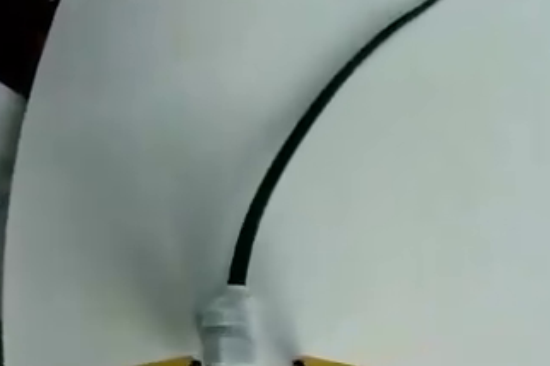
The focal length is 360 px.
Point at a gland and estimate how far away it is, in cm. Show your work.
Pixel: (226, 334)
Edge pixels: (199, 334), (254, 330)
Span in pixels = √((254 − 199)² + (334 − 330)²) = 55 px
True span ≈ 1.8 cm
Distance = focal length × true span ÷ span in pixels = 360 × 1.8 ÷ 55 = 11.8 cm
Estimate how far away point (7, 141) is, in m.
0.217
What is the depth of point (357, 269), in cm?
13.4
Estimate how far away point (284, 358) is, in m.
0.122
